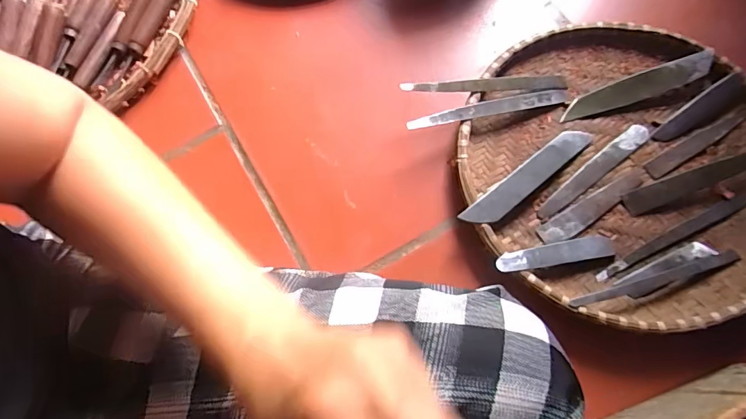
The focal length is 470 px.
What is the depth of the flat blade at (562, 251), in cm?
45.3
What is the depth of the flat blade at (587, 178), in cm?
49.6
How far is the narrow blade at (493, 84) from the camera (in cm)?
50.8
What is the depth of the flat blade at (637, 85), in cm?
51.8
